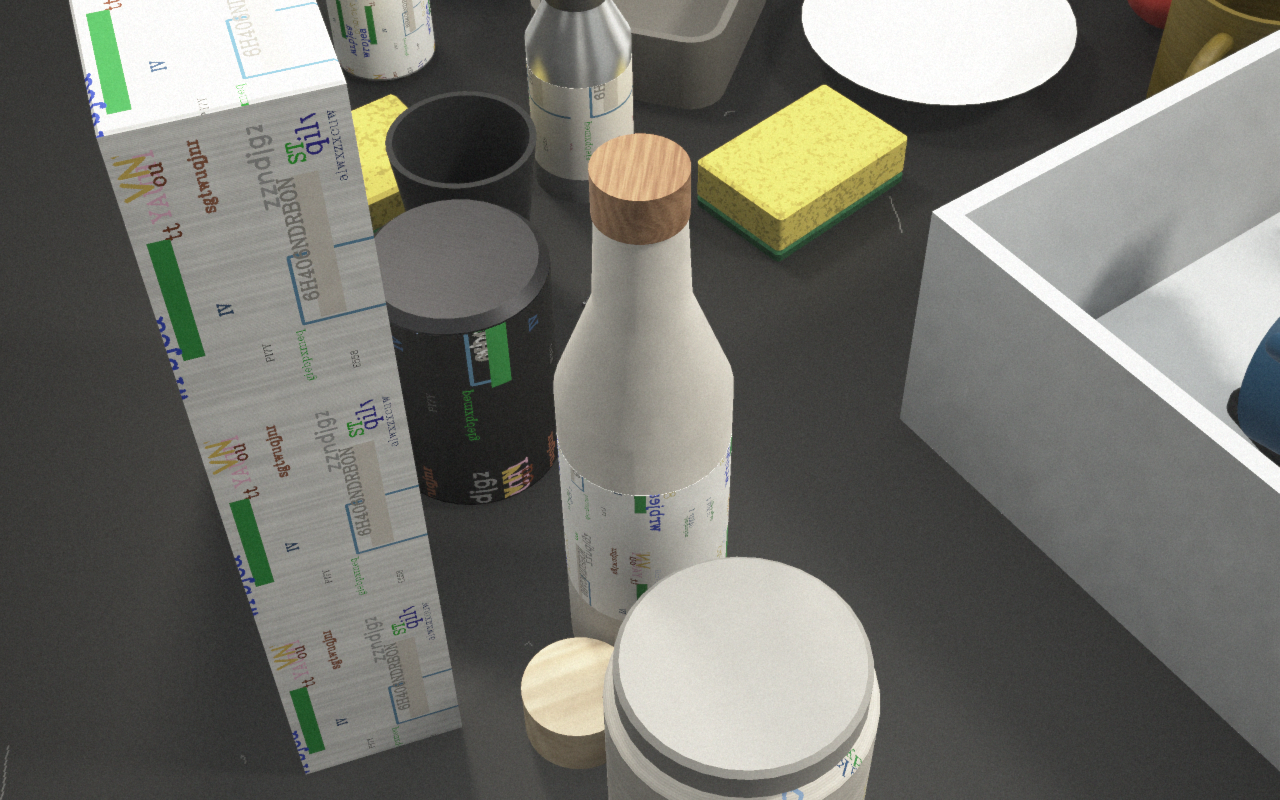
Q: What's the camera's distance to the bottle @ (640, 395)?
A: roughly 20.6 inches
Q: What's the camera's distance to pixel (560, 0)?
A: roughly 29.3 inches
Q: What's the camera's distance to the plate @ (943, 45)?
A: roughly 35.2 inches
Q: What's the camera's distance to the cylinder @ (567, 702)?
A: roughly 23.8 inches
